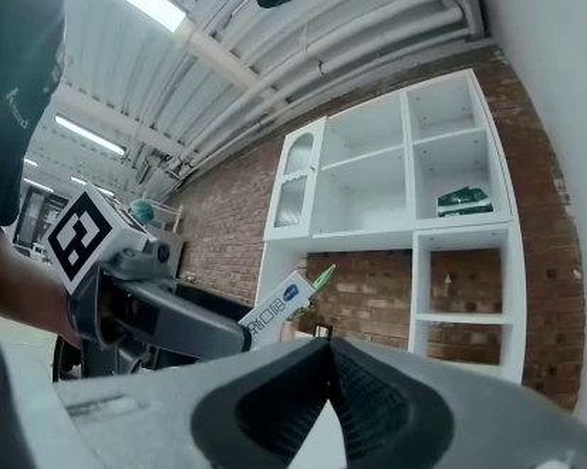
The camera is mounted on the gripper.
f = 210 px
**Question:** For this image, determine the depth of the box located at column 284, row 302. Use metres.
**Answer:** 0.157 m.

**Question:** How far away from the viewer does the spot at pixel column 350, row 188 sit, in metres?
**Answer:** 1.094 m.

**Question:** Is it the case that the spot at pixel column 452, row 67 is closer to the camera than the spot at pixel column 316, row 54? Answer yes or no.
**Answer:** Yes.

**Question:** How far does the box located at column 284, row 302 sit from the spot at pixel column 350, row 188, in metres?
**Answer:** 1.029 m.

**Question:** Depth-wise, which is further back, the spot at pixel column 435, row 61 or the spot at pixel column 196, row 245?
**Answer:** The spot at pixel column 196, row 245.

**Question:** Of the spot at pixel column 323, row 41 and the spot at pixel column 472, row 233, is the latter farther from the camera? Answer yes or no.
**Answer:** No.

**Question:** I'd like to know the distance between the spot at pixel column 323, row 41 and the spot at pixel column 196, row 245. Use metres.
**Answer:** 2.517 m.

